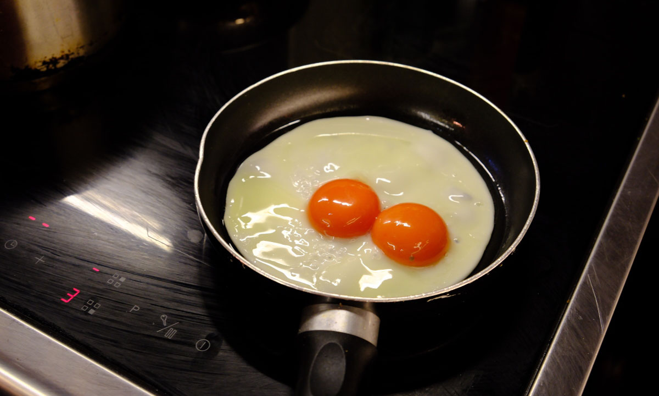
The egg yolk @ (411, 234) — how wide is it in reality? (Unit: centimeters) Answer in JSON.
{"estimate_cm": 4.2}
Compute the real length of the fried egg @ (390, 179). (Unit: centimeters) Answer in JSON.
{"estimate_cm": 15.7}
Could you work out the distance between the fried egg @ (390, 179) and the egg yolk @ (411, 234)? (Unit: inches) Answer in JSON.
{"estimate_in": 2.4}
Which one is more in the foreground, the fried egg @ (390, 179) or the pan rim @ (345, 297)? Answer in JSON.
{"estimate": "pan rim"}
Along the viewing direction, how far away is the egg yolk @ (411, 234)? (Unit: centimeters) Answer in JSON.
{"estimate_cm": 42.3}
